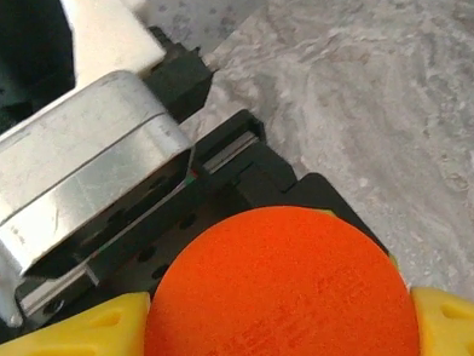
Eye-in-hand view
Distance from the fingertips to the orange cap @ 282,326: 0.7 inches.
